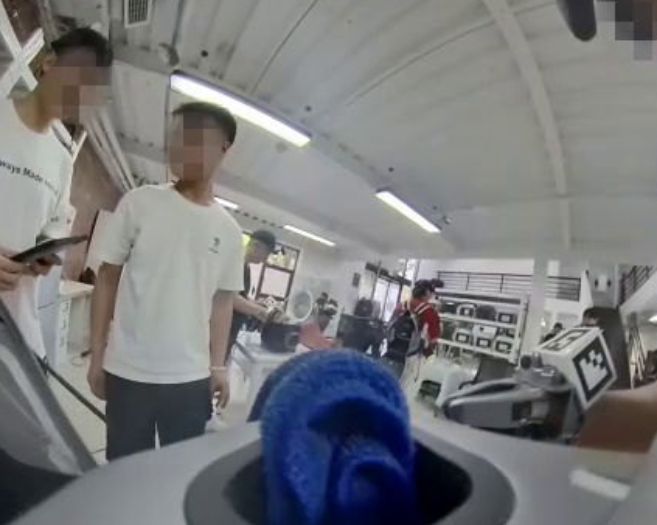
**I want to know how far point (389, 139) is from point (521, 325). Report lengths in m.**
It comes to 2.878 metres.

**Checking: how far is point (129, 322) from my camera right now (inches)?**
21.4 inches.

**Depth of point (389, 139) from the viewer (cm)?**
I'd estimate 221.2 centimetres.

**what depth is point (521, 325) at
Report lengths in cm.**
About 252.4 centimetres.

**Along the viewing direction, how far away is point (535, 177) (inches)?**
Estimated at 74.6 inches.

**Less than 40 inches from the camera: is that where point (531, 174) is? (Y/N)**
N

